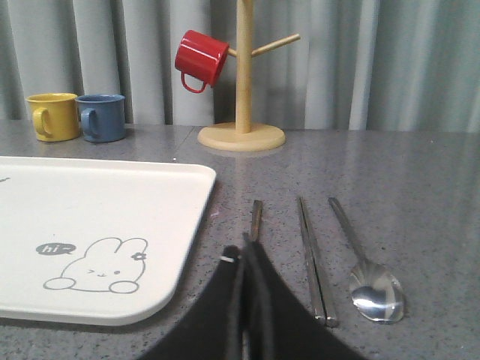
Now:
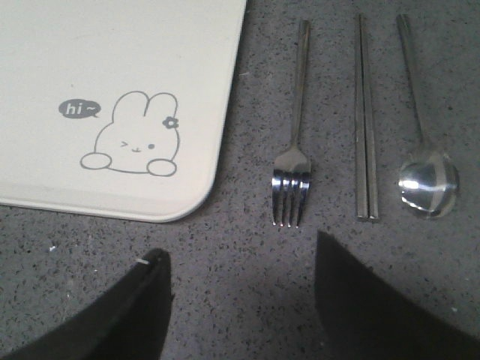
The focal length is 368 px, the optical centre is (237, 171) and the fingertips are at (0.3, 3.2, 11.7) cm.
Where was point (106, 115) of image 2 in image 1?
[80, 253]
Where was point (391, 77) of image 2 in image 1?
[330, 230]
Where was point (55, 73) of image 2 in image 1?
[41, 227]
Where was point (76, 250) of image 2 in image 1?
[13, 358]
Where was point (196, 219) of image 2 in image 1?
[152, 328]
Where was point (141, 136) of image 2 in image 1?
[109, 265]
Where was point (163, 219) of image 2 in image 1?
[115, 324]
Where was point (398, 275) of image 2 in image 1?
out of view
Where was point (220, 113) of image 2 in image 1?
[185, 248]
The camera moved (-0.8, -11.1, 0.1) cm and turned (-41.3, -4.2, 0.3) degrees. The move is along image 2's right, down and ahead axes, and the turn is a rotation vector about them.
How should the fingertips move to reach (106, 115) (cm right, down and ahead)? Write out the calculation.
Same point in image 1: (80, 253)
Lens distortion: small
Without the rotation = (80, 253) rotated by (41.3, 4.2, -0.3) degrees = (96, -28)
Shift in y = -28 - 115 = -143 px
Pixels from centre = -28 - 171 = -199 px
Depth = (focal length * move down - pixels from centre * move ahead) / shift = (368 * (-11.1) - (-199) * 0.1) / (-143) = (-4084.8 - (-19.9)) / (-143) = -4064.9 / (-143) = 28.4 cm
Right of the camera: about -10.0 cm
Down from the camera: about -4.2 cm
From the fingertips = (right, down, depth) - fingertips = (-10.0, -4.2, 28.4) - (0.3, 3.2, 11.7) = (-10.3, -7.4, 16.7) cm
Would closing now pinch that exact spot? no
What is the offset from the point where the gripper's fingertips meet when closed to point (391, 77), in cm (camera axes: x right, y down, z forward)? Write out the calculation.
Same point in image 1: (330, 230)
Lens distortion: small
Without the rotation = (330, 230) rotated by (41.3, 4.2, -0.3) degrees = (379, -64)
Shift in y = -64 - 77 = -141 px
Pixels from centre = -64 - 171 = -235 px
Depth = (focal length * move down - pixels from centre * move ahead) / shift = (368 * (-11.1) - (-235) * 0.1) / (-141) = (-4084.8 - (-23.5)) / (-141) = -4061.3 / (-141) = 28.8 cm
Right of the camera: about 11.9 cm
Down from the camera: about -7.2 cm
From the fingertips = (right, down, depth) - fingertips = (11.9, -7.2, 28.8) - (0.3, 3.2, 11.7) = (11.6, -10.4, 17.1) cm
Would closing now pinch that exact spot? no
